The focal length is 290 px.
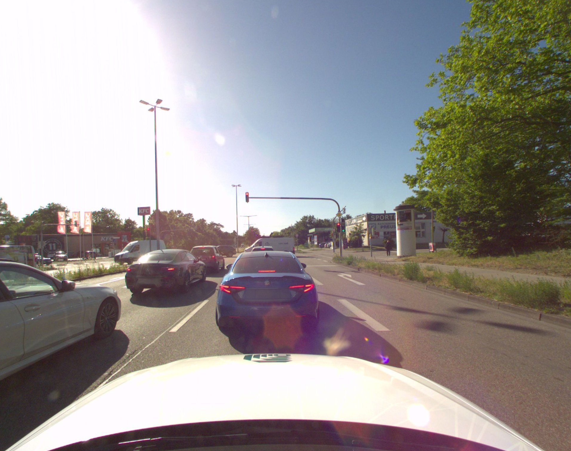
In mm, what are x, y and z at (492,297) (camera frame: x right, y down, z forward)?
(5094, 1799, 7520)

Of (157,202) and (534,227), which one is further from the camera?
(157,202)

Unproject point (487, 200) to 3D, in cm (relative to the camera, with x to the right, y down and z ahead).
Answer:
(927, -108, 1430)

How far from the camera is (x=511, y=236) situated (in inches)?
600

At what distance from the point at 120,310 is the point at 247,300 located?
2477 millimetres

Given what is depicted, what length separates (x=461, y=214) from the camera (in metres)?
16.3

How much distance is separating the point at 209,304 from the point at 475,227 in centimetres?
1399

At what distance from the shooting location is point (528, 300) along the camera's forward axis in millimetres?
6582

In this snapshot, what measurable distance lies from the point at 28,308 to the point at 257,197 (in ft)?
72.7

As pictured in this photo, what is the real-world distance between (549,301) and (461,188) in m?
12.3

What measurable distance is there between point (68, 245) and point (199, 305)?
249 feet

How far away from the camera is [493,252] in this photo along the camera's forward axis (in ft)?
49.9

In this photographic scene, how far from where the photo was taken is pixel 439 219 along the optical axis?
55.5 feet

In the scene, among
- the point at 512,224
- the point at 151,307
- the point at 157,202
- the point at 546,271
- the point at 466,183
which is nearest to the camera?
the point at 151,307

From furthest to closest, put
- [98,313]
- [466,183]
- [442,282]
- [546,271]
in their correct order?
[466,183]
[546,271]
[442,282]
[98,313]

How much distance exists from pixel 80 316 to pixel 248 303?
8.13 ft

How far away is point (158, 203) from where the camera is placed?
999 inches

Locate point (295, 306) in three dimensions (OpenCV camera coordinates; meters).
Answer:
(0.13, 1.30, 4.61)

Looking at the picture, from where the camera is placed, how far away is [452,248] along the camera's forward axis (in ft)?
58.9

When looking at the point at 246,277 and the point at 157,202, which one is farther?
the point at 157,202

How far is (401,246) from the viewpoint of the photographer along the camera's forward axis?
23.2m

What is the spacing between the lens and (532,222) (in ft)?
44.3

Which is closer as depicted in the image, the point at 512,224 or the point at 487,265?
the point at 487,265
